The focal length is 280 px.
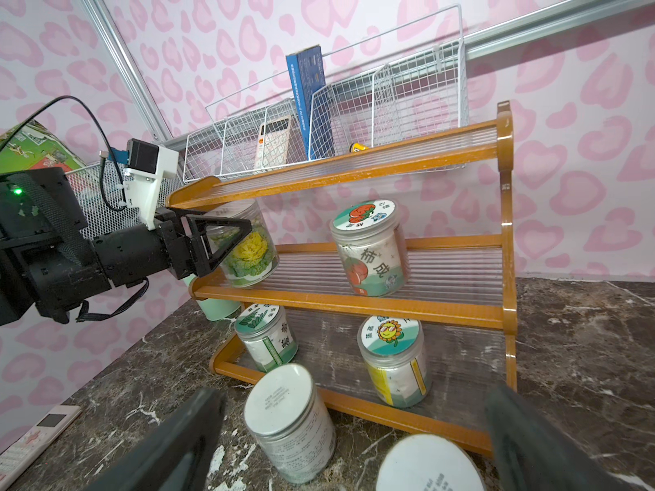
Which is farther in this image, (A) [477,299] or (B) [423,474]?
(A) [477,299]

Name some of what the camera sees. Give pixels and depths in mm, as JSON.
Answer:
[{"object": "plain-lid jar", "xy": [427, 467], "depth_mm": 219}, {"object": "shelf", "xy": [505, 213], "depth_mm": 289}, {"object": "sunflower-lid jar", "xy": [392, 361], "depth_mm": 318}, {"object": "red-fruit jar", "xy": [368, 250], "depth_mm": 302}, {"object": "cabbage jar", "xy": [257, 254], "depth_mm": 402}, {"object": "leaf-lid jar", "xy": [265, 336], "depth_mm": 454}]

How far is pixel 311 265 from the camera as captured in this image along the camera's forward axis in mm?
454

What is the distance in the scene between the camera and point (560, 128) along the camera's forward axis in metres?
0.390

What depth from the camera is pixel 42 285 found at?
0.893ft

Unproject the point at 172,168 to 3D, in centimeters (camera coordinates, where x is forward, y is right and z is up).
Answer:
(34.3, -18.2, 8.6)

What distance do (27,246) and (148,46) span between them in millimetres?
670

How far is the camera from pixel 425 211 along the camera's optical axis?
0.565m

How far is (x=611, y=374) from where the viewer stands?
1.005 feet

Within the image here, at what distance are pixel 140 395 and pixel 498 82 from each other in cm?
83.3

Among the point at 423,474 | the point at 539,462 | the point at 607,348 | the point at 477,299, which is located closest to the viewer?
the point at 539,462

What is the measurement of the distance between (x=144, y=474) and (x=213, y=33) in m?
0.763

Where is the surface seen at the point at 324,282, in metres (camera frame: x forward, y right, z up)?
(0.401, -0.002, -0.049)

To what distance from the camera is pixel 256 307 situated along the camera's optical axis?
1.641 feet

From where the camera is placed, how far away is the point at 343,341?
503mm

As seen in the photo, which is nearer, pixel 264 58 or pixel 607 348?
pixel 607 348

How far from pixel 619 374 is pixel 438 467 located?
279 mm

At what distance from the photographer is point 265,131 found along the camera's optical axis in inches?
22.80
